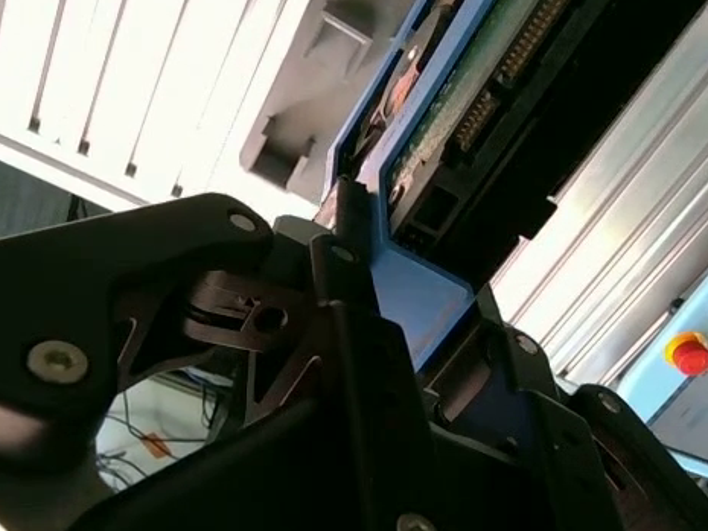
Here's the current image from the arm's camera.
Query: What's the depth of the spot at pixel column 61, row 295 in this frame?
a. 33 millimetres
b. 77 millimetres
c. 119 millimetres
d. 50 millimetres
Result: b
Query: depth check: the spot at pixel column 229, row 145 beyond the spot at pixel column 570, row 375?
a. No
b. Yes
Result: a
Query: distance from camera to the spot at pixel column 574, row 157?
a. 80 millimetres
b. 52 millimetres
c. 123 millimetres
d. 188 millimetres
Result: c
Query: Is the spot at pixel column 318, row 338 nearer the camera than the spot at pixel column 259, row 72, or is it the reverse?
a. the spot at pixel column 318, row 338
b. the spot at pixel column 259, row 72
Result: a
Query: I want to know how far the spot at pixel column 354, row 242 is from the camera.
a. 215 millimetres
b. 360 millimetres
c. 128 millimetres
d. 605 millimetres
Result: c
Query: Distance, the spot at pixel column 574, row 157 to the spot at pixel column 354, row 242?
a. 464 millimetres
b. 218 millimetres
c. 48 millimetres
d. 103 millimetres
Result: c
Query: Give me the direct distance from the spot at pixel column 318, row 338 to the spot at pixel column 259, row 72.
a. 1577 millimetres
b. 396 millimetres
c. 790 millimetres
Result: b
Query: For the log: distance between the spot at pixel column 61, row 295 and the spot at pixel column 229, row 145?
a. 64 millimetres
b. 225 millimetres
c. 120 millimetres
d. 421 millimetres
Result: d
